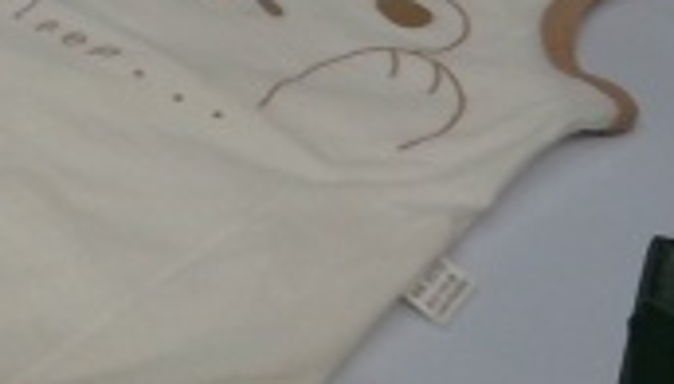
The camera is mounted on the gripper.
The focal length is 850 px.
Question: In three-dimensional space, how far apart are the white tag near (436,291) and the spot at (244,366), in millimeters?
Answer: 55 mm

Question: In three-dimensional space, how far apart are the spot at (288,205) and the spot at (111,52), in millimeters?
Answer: 87 mm

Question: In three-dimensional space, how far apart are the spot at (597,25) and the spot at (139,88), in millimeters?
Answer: 181 mm

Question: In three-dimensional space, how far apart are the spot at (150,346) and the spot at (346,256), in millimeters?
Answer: 57 mm

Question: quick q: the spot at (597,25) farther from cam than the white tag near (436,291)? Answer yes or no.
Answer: Yes

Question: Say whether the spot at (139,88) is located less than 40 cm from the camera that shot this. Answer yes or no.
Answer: Yes

